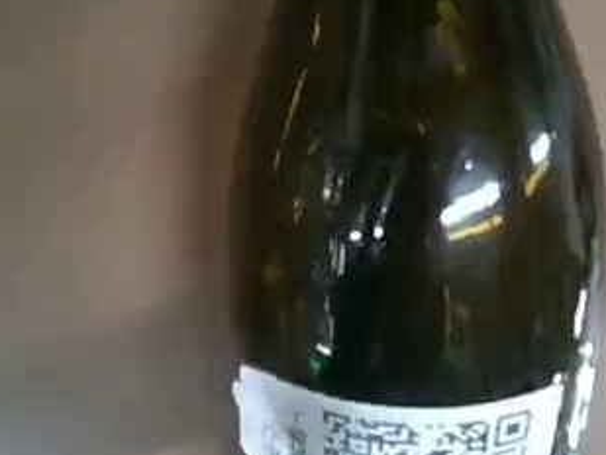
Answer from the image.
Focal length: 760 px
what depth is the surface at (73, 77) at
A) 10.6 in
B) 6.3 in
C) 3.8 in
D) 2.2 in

B)

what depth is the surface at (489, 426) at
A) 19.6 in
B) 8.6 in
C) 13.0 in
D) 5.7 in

D)

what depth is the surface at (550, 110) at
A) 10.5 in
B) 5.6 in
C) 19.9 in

B)

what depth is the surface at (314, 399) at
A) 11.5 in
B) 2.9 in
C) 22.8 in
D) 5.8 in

D)

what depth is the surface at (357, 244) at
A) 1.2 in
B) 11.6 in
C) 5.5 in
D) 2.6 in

C)

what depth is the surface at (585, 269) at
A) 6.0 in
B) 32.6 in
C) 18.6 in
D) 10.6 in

A)

